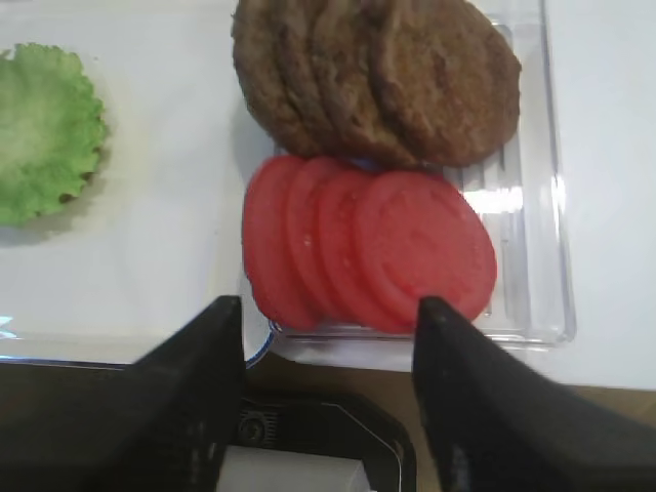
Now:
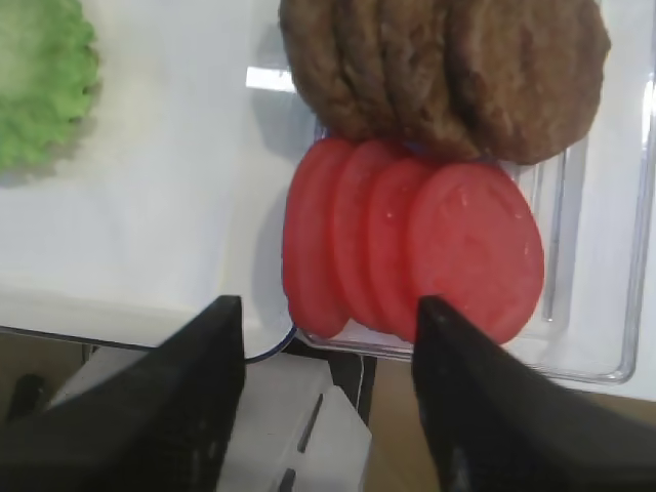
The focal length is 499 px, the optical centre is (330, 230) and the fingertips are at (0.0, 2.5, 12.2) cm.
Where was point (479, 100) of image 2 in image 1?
[399, 107]
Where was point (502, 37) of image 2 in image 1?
[415, 59]
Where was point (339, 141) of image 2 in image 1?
[292, 157]
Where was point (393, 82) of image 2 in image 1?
[326, 99]
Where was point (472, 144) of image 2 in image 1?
[406, 151]
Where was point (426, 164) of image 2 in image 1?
[372, 174]
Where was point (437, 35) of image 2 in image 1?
[360, 62]
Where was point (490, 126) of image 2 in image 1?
[413, 130]
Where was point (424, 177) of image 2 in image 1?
[368, 182]
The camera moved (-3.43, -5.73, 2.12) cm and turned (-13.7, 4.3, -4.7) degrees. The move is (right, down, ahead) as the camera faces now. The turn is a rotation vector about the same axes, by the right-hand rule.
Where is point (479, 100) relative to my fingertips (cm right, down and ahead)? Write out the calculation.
In image 1: (399, 107)
Lens distortion: small
Without the rotation = (399, 107) rotated by (13.7, -4.3, 4.7) degrees = (381, -23)
Shift in y = -23 − 100 = -123 px
Pixels from centre = -23 − 230 = -253 px
Depth = (focal length × move down − pixels from centre × move ahead) / shift = (499 × (-5.73) − (-253) × 2.12) / (-123) = (-2859.27 − (-536.36)) / (-123) = -2322.91 / (-123) = 18.9 cm
Right of the camera = (x − centre x) × depth / focal length = (479 − 330) × 18.9 / 499 = 5.6 cm
Down from the camera = (y − centre y) × depth / focal length = (100 − 230) × 18.9 / 499 = -4.9 cm
From the fingertips = (right, down, depth) − fingertips = (5.6, -4.9, 18.9) − (0.0, 2.5, 12.2) = (5.6, -7.4, 6.7) cm
Would the fingertips close on that exact spot? no
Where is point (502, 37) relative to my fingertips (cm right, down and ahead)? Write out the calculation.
In image 1: (415, 59)
Lens distortion: small
Without the rotation = (415, 59) rotated by (13.7, -4.3, 4.7) degrees = (405, -79)
Shift in y = -79 − 37 = -116 px
Pixels from centre = -79 − 230 = -309 px
Depth = (focal length × move down − pixels from centre × move ahead) / shift = (499 × (-5.73) − (-309) × 2.12) / (-116) = (-2859.27 − (-655.08)) / (-116) = -2204.19 / (-116) = 19.0 cm
Right of the camera = (x − centre x) × depth / focal length = (502 − 330) × 19.0 / 499 = 6.5 cm
Down from the camera = (y − centre y) × depth / focal length = (37 − 230) × 19.0 / 499 = -7.3 cm
From the fingertips = (right, down, depth) − fingertips = (6.5, -7.3, 19.0) − (0.0, 2.5, 12.2) = (6.5, -9.8, 6.8) cm
Would the fingertips close on that exact spot? no
